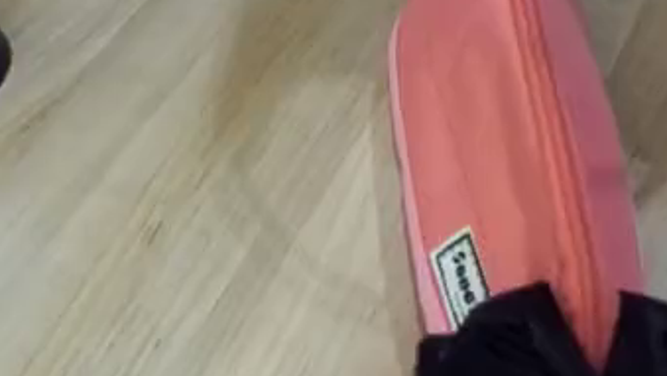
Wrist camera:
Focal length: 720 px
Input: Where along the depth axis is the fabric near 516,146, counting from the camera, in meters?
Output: Looks like 0.203 m.
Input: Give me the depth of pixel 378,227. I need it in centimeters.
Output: 29.7 cm from the camera.
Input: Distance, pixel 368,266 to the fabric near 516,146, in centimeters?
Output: Roughly 10.2 cm in a straight line.
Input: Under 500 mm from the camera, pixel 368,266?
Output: yes
